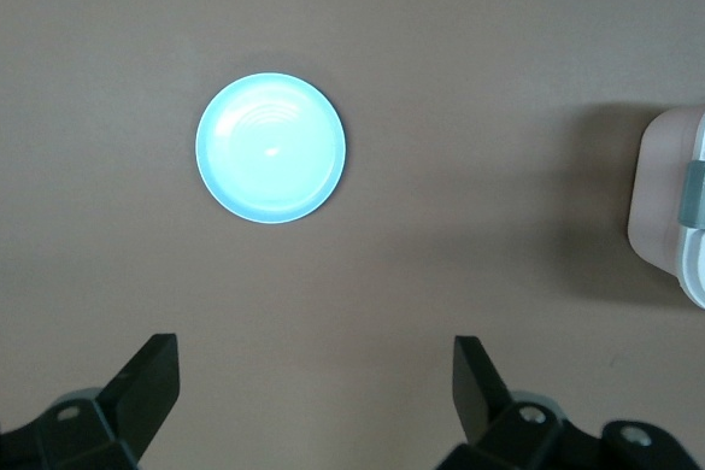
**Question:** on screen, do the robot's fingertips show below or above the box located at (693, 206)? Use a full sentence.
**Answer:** In the picture, the robot's fingertips are below the box located at (693, 206).

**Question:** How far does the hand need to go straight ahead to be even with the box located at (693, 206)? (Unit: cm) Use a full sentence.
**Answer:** For the fingertips to be even with the box located at (693, 206), the arm must advance 27.9 cm.

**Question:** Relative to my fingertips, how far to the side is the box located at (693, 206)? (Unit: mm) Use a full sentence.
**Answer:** The side offset from the fingertips to the box located at (693, 206) works out to 342 mm right.

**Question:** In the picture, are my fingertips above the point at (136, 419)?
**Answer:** Yes.

